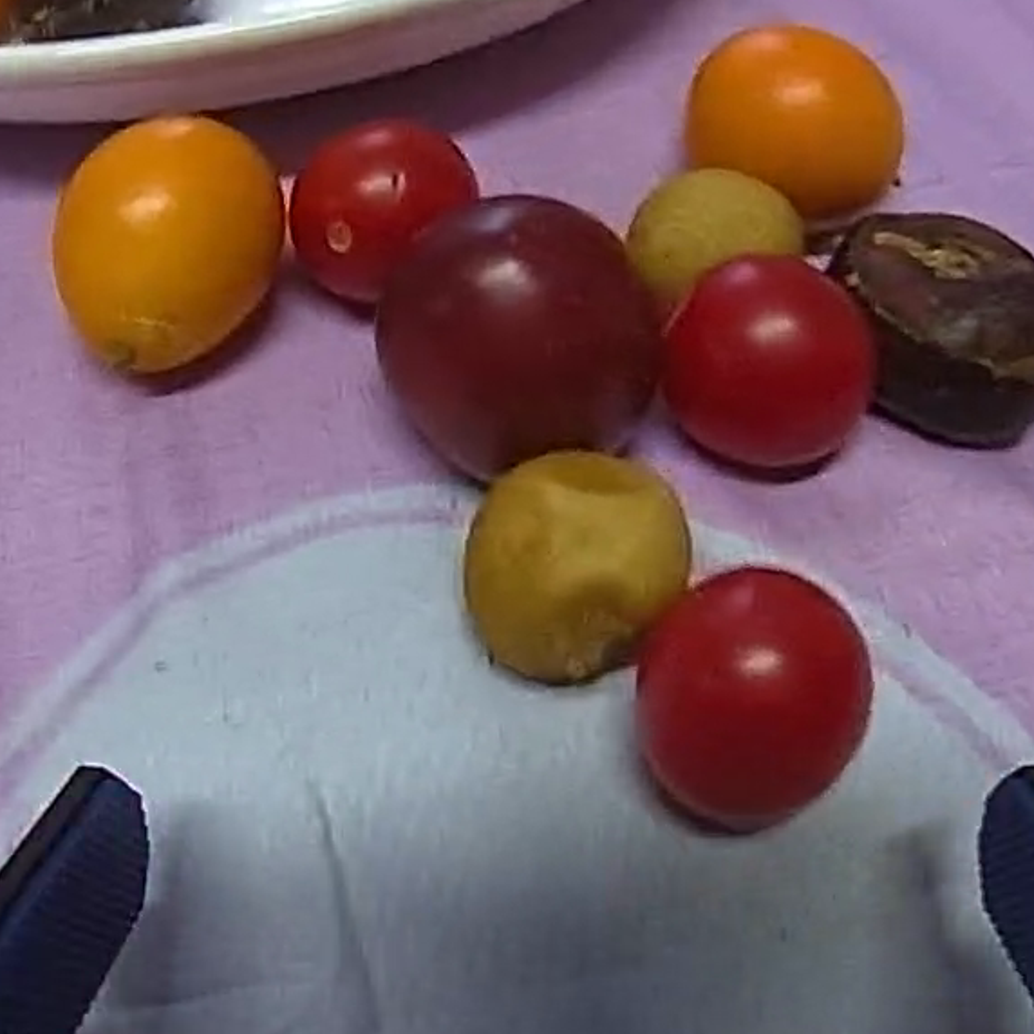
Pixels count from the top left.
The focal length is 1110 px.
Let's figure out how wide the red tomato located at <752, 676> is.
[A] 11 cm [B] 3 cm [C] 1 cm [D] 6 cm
B

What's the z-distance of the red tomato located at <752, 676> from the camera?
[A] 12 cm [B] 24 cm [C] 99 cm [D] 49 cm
A

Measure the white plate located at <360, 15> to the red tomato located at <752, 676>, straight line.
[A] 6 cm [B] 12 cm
B

